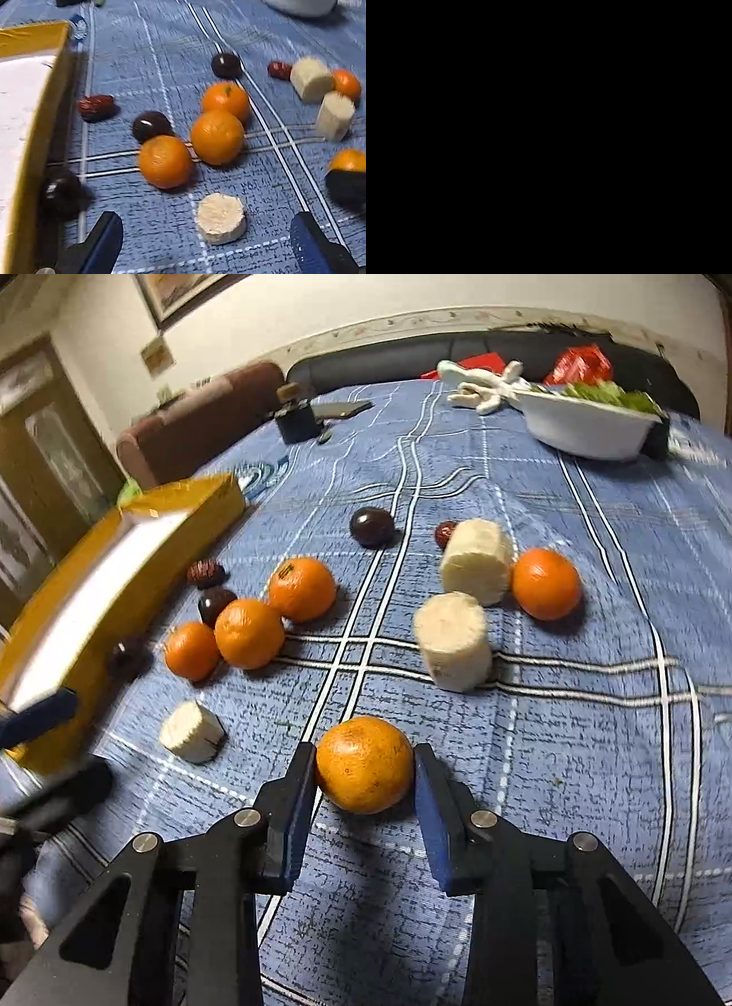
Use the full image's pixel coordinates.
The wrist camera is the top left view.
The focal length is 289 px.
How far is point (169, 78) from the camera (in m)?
0.265
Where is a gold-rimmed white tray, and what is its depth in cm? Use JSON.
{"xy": [46, 110], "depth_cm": 18.3}
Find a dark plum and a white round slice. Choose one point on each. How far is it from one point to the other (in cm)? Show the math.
Dark plum: pixel (63, 192), depth ≈ 15.2 cm
White round slice: pixel (221, 218), depth ≈ 15.3 cm
Difference in the image plane ≈ 9.3 cm
Depth difference = 15.3 - 15.2 = 0.1 cm
Distance = √(difference in the image plane² + depth difference²) = √(9.3² + 0.1²) = 9.3 cm
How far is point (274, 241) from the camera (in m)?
0.160
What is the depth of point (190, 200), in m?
0.176
